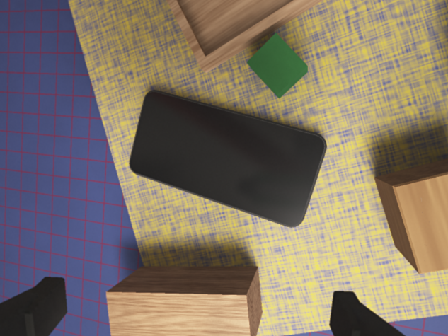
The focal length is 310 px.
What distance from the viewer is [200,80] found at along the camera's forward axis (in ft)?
0.866

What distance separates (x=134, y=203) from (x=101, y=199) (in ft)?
0.120

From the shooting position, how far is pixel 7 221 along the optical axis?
0.331 metres

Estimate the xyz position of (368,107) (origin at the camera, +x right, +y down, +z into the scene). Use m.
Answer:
(0.109, -0.045, 0.231)

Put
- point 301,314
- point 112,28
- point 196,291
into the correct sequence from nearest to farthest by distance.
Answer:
point 196,291 → point 301,314 → point 112,28

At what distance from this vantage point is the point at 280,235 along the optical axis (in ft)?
0.836

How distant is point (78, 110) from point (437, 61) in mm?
304

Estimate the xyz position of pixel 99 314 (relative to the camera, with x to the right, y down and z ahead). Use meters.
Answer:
(-0.124, 0.147, 0.308)

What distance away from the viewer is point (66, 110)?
0.302 meters

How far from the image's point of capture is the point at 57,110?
1.001 ft

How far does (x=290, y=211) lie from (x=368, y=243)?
0.064m

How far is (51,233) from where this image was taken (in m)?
0.317

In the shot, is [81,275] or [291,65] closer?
[291,65]

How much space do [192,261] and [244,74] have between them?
16.9 cm

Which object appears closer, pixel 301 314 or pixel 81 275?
pixel 301 314

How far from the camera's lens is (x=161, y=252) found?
28.5 cm

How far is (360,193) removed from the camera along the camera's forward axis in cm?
23.7
